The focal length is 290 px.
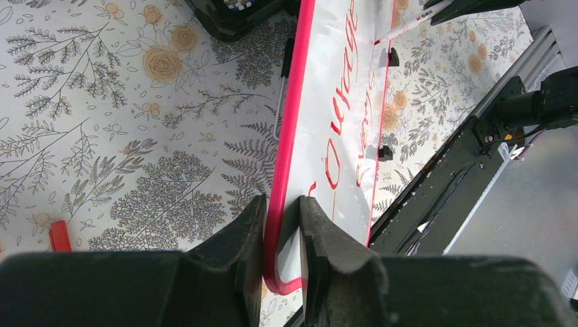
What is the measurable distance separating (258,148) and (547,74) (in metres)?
0.75

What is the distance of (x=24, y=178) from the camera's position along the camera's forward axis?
266mm

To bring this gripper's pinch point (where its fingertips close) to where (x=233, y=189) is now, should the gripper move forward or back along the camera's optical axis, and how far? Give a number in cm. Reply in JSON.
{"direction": "forward", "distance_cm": 19.8}

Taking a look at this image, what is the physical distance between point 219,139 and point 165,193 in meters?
0.08

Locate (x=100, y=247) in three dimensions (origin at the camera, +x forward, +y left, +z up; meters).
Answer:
(0.288, 0.189, -0.080)

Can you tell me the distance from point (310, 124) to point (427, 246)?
422 millimetres

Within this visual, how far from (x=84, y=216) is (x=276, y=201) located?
0.25 meters

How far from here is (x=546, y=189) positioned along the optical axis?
653mm

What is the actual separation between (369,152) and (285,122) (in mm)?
223

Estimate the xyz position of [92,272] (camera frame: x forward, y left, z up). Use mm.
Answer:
(33, 22, -12)

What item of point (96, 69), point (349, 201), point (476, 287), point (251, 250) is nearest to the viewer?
point (476, 287)

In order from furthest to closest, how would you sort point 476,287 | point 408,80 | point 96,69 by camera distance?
point 408,80
point 96,69
point 476,287

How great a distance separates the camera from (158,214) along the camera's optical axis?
0.31 m

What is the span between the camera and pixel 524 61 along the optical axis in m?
0.65

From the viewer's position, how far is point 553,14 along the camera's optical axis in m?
0.68

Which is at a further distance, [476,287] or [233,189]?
[233,189]

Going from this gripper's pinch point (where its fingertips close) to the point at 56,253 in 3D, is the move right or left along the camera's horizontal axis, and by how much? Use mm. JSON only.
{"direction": "left", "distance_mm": 26}

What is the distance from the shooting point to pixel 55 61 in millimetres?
280

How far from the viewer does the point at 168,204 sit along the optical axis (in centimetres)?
31.6

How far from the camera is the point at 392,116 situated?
466 millimetres

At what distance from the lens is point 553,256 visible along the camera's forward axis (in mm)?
650

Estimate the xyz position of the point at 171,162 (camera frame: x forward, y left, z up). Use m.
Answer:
(0.319, 0.130, 0.005)

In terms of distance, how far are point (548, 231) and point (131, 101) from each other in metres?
0.84

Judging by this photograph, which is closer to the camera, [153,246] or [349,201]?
[349,201]

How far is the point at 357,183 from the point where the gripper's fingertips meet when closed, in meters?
0.15

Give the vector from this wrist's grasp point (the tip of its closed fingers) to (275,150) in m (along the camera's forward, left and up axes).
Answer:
(0.223, 0.017, 0.040)

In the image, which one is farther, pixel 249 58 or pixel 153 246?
pixel 249 58
